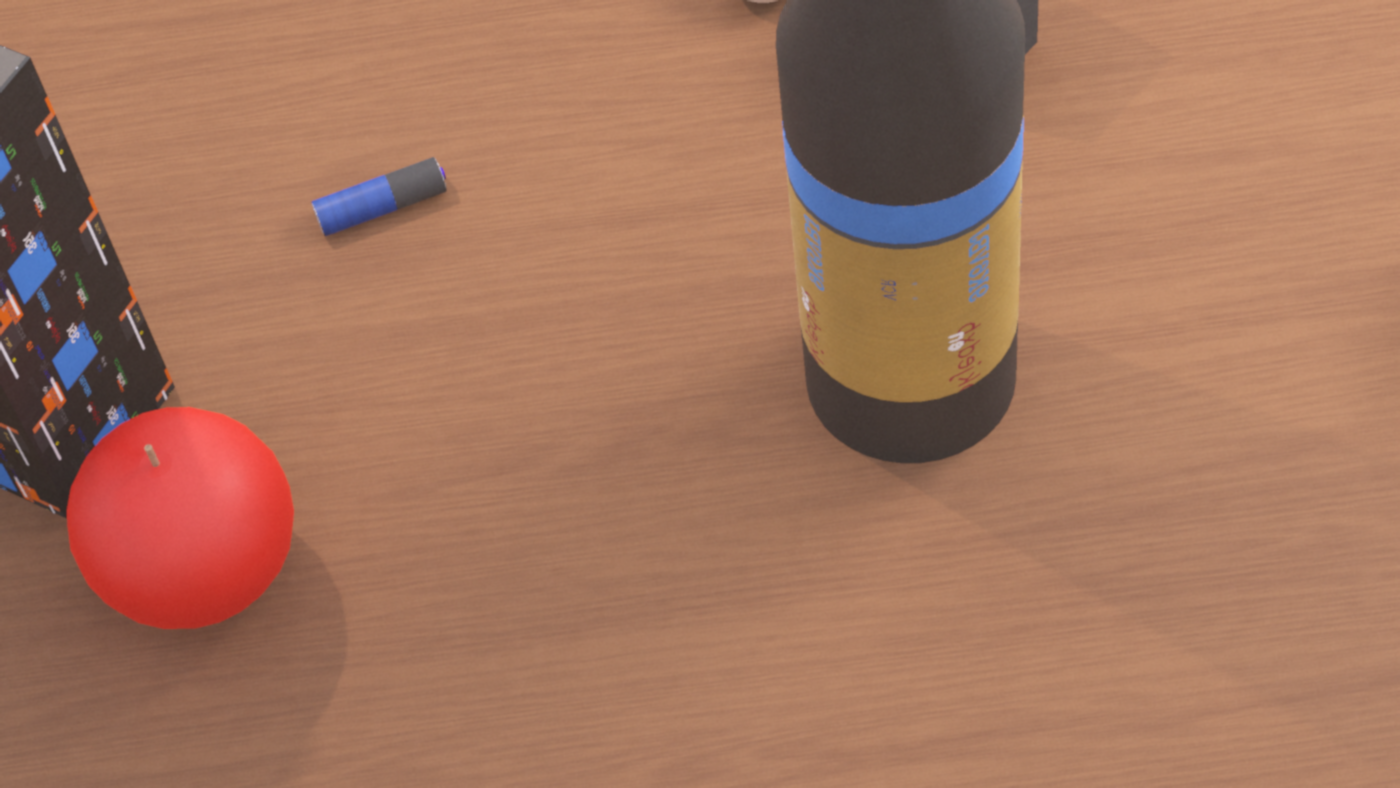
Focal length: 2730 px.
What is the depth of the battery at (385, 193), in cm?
103.9
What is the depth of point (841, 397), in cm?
94.7
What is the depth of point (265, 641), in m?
0.947
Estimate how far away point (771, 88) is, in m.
1.065
